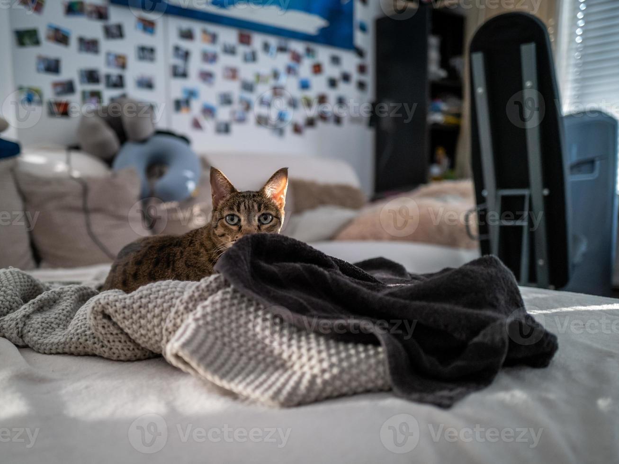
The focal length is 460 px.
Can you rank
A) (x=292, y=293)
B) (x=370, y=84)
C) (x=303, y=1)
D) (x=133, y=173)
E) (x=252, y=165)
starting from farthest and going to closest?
(x=370, y=84), (x=303, y=1), (x=252, y=165), (x=133, y=173), (x=292, y=293)

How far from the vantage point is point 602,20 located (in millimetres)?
2802

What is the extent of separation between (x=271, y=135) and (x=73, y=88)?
1.19 meters

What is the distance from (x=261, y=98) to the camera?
115 inches

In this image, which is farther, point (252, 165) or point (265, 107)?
point (265, 107)

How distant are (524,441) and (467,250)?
4.71 ft

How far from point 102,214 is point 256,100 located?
1498mm

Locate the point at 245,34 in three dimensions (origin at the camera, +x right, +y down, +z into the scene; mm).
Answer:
(-398, -1220, 2816)

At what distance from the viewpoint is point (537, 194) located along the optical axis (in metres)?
1.42

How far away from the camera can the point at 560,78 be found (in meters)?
3.00

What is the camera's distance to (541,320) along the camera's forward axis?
0.81 m

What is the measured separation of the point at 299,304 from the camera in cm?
60

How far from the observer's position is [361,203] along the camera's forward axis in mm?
2600

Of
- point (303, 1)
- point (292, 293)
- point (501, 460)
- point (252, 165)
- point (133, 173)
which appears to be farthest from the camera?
point (303, 1)

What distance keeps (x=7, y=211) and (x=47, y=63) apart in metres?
1.03

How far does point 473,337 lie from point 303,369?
0.22m

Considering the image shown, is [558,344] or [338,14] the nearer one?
[558,344]

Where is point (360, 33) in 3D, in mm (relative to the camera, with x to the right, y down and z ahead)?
(382, -1485, 3417)

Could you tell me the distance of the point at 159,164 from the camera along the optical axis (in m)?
2.08

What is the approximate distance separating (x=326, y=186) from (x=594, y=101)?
1.82 metres

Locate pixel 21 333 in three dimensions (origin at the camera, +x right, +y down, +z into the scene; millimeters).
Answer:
(-460, 161, 725)

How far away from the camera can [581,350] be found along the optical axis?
26.3 inches
